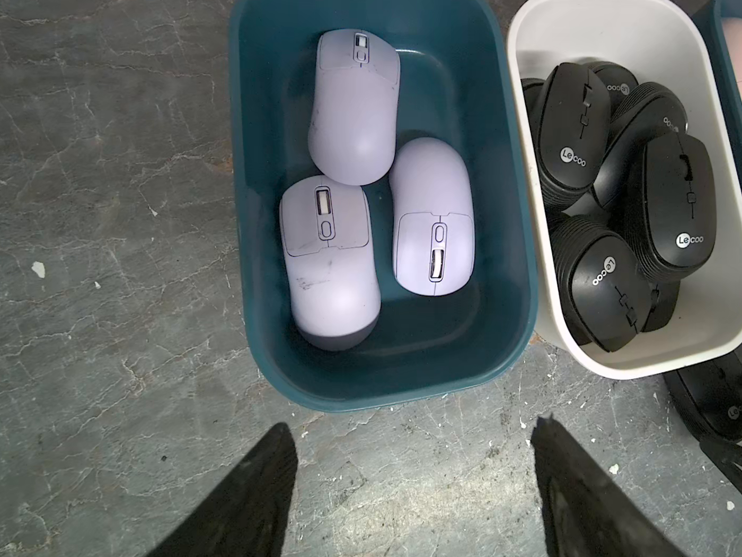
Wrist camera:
Q: What's the remaining forward stroke to the white box at (630, 28)?
A: Still 26.1 cm.
Q: What's the remaining forward stroke to the black mouse at (571, 115)?
A: Still 19.1 cm.
Q: Before grasping the black mouse at (571, 115), what lateral and vertical alignment move is needed?
A: I'd say 10.5 cm right and 5.3 cm up.
